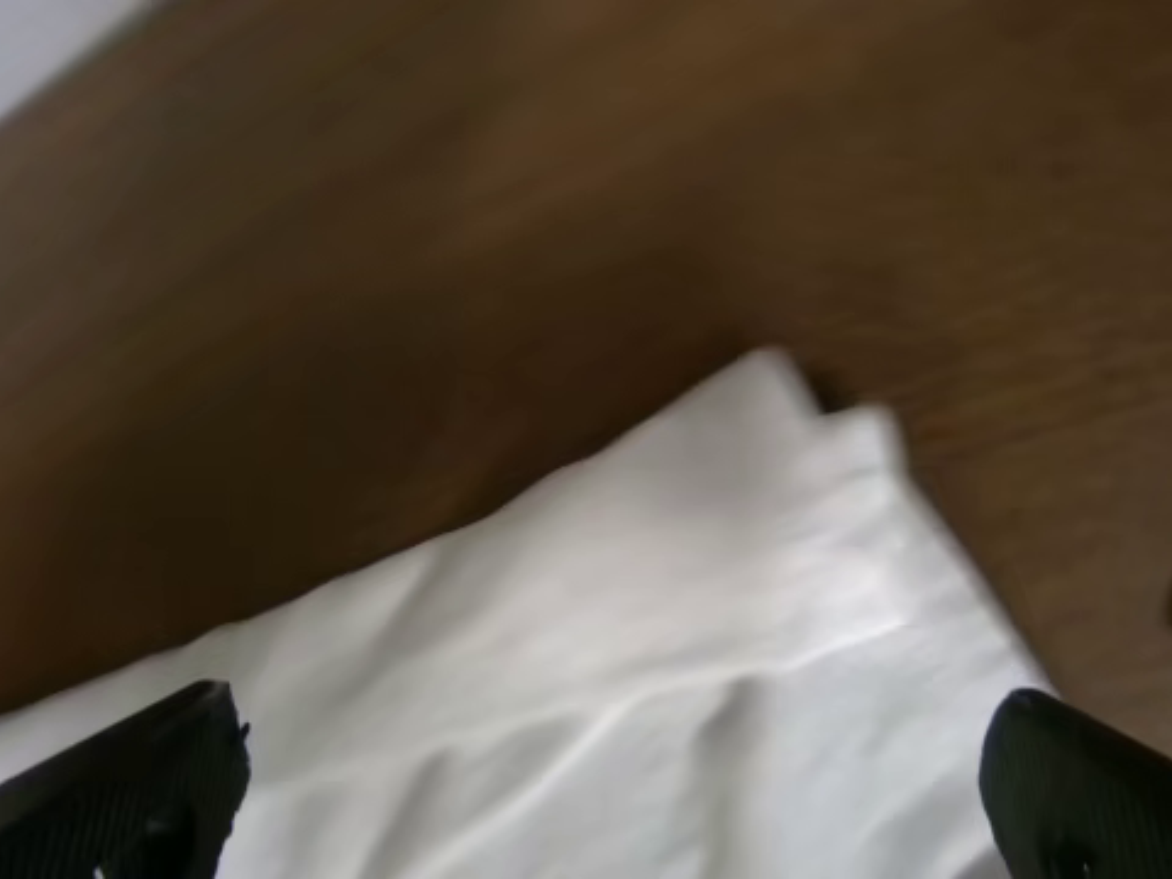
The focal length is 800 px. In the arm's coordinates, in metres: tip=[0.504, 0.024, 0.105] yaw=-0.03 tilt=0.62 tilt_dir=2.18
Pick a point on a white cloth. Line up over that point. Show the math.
White cloth: pixel (665, 680)
Spot straight below the gripper: (787, 602)
Error right in the picture ≈ -0.032 m
Error up in the picture ≈ -0.023 m
Picture right, in the arm's axes = (cos(yaw), sin(yaw)) = (cos(-0.03), sin(-0.03)) = (1.000, -0.030)
Picture up, in the arm's axes = (-sin(yaw), cos(yaw)) = (0.030, 1.000)
Move = error right × picture right + error up × picture up = -0.032 × (1.000, -0.030) + (-0.023) × (0.030, 1.000) = (-0.033, -0.022) m
Target = tip + move = (0.504, 0.024) + (-0.033, -0.022) = (0.471, 0.002) m
Distance to move = √((-0.033)² + (-0.022)²) = 0.040 m
Lined up before the move (within 0.02 m)? 0.040 ≥ 0.02, so no
